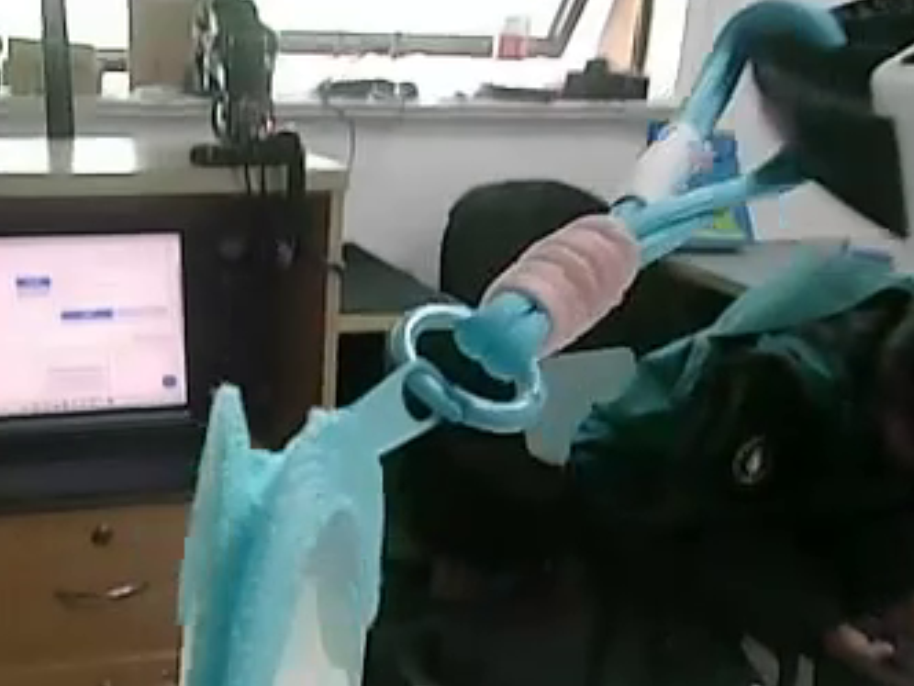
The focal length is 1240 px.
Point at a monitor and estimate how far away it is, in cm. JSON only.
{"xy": [42, 326], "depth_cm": 149.0}
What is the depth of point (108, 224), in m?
1.475
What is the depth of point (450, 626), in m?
2.356
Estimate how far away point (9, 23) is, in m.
2.319
